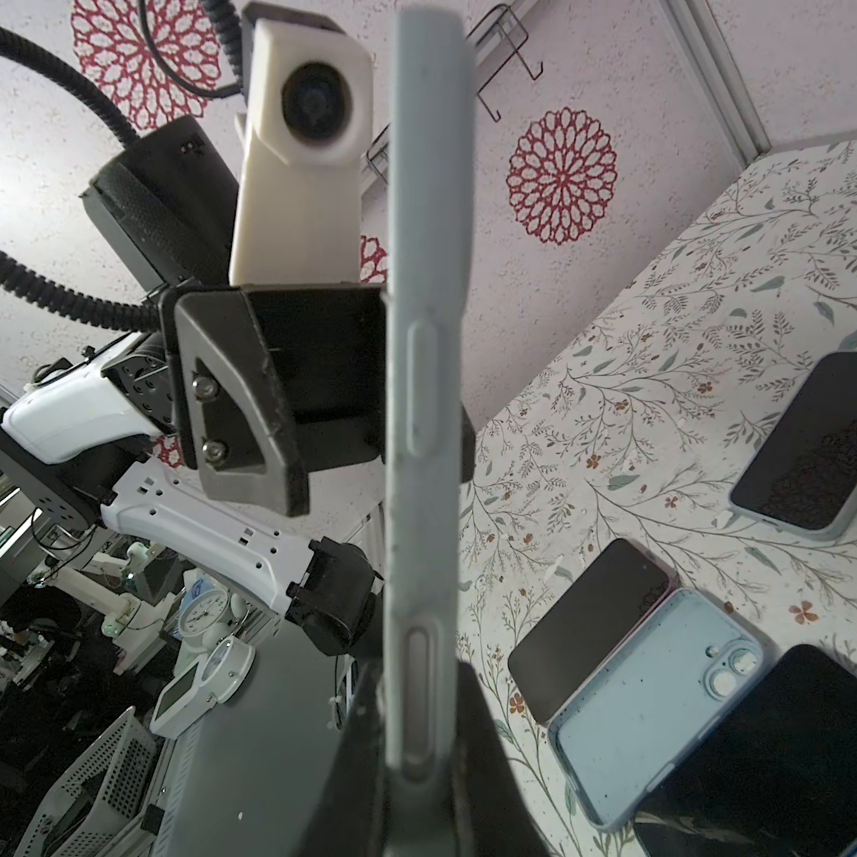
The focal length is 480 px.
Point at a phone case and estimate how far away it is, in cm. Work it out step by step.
Location: (685, 665)
Opposite edges: (572, 787), (729, 618)
Apparent size = √((729 − 572)² + (787 − 618)²) = 231 px
Real size ≈ 15.0 cm
Depth = focal length × real size ÷ apparent size = 480 × 15.0 ÷ 231 = 31.2 cm
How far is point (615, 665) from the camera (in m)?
0.354
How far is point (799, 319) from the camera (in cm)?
44.1
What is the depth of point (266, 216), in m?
0.165
